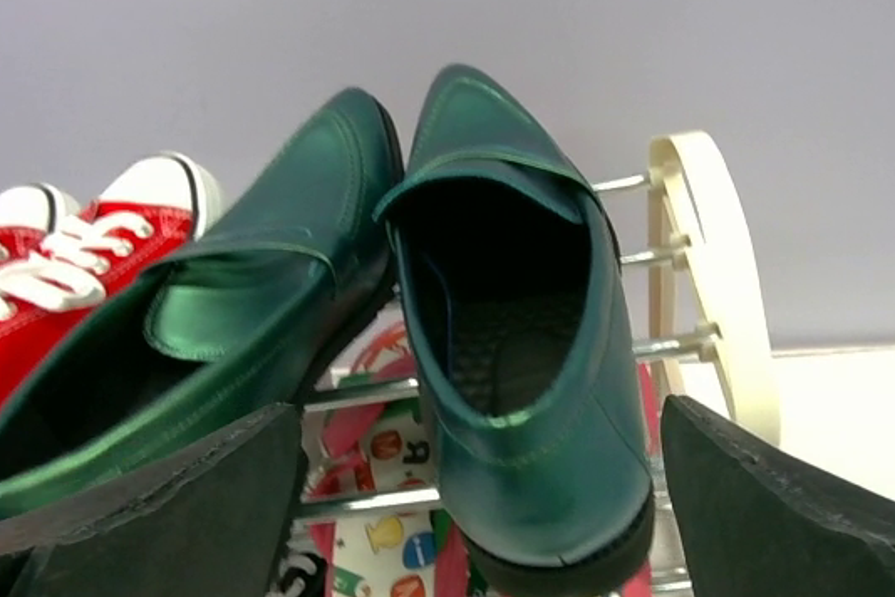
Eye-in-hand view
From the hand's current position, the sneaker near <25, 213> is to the left.
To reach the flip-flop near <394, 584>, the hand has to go left.
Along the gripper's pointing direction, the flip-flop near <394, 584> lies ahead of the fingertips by 0.051 metres.
